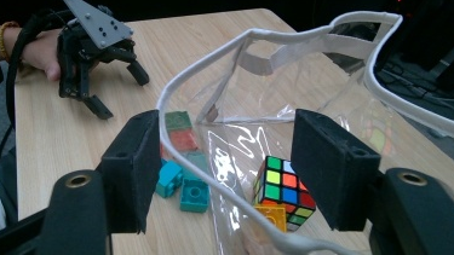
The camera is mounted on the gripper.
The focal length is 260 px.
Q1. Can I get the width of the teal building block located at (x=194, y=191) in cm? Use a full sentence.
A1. A grasp on the teal building block located at (x=194, y=191) requires a jaw opening of about 3.2 cm.

